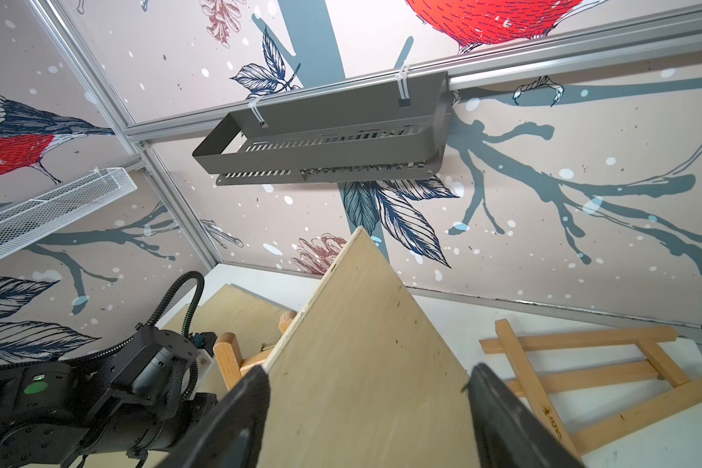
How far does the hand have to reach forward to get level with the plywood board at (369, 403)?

Estimated 7.7 cm.

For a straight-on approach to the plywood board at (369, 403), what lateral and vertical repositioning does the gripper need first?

0.0 cm to the left and 13.8 cm down should do it.

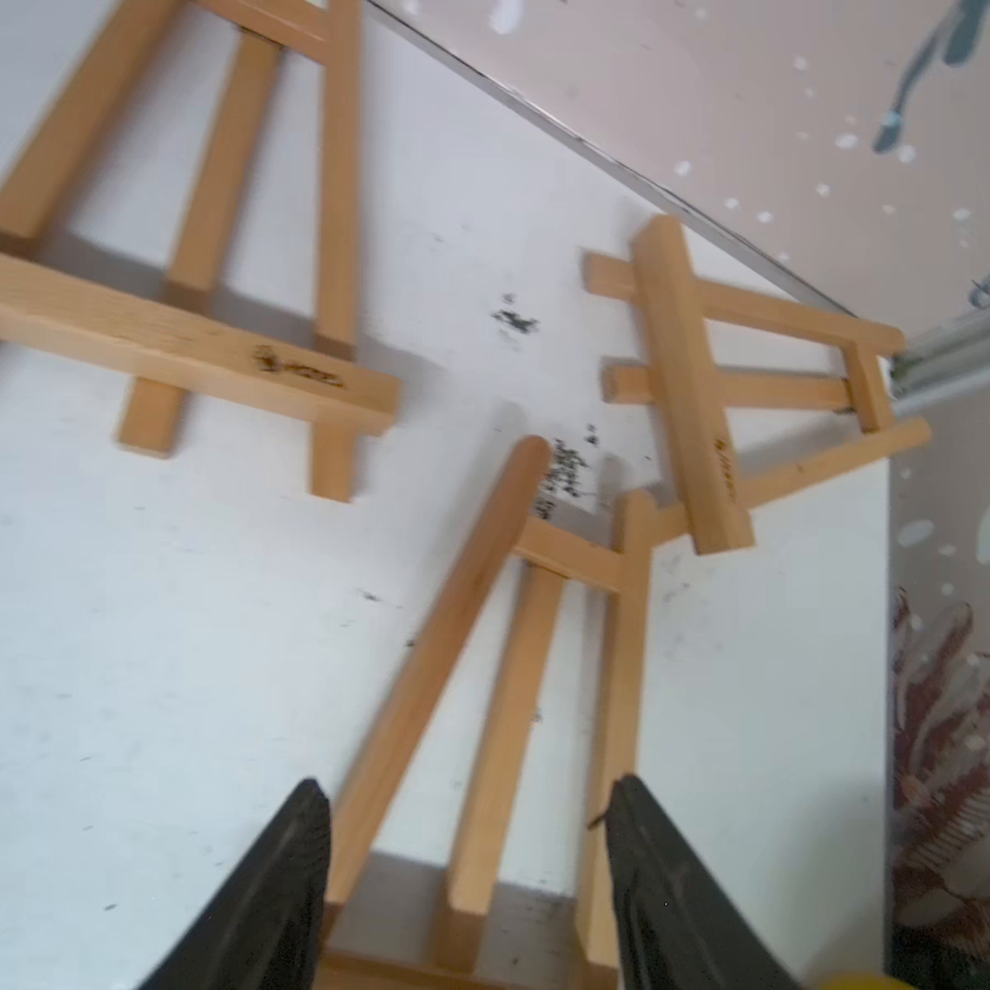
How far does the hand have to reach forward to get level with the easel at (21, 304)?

Estimated 13.6 cm.

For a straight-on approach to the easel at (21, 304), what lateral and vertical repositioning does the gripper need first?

15.9 cm to the left and 5.5 cm up should do it.

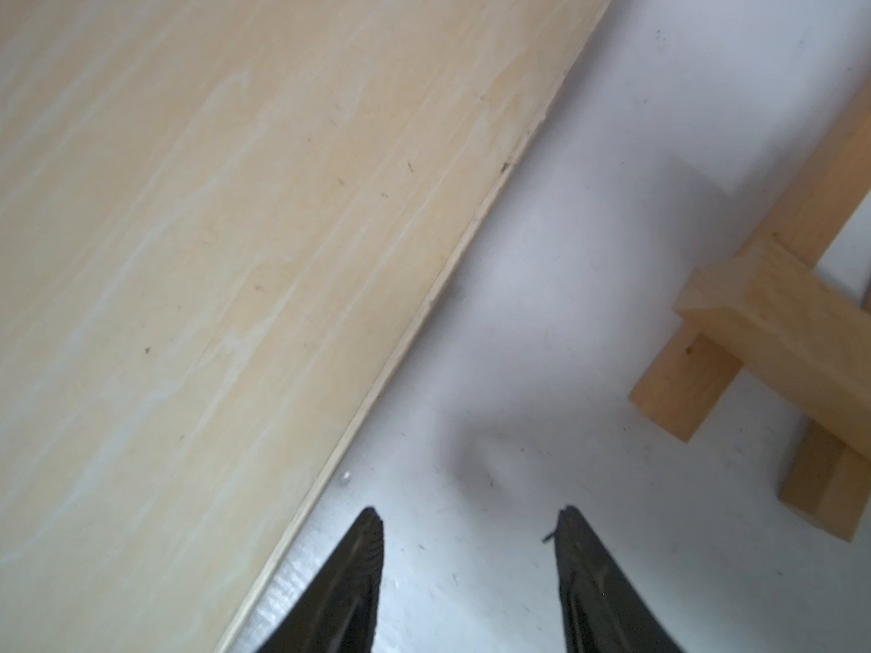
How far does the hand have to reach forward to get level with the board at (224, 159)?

Estimated 5.3 cm.

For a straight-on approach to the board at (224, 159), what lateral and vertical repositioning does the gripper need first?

7.2 cm to the left and 7.6 cm up should do it.

